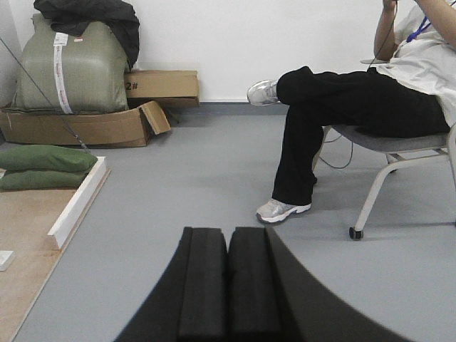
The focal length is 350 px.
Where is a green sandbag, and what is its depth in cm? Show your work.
Position in the image: (27, 157)
Edges: (48, 169), (49, 145)
Size in the image = sqrt((49 - 48)**2 + (169 - 145)**2) = 24 px
Physical size ~ 11.9 cm
Distance from the camera = focal length * physical size / size in the image = 350 * 11.9 / 24 = 173.5 cm
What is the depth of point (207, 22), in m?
2.42
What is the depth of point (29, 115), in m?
2.11
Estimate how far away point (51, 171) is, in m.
1.76
